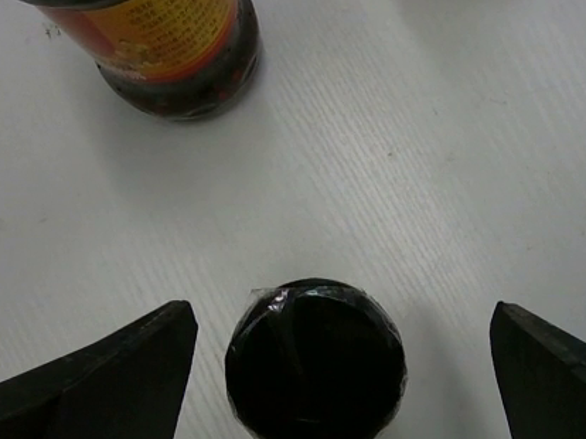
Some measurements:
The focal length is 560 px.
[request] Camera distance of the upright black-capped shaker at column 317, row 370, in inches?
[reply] 4.7 inches
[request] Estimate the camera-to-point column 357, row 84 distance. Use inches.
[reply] 9.3 inches
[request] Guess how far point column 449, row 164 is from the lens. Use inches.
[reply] 9.0 inches
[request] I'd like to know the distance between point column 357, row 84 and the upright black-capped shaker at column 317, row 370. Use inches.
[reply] 5.9 inches
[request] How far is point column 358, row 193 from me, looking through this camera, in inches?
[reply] 9.1 inches
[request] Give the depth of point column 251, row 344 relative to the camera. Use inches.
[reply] 4.8 inches
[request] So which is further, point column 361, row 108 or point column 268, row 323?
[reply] point column 361, row 108
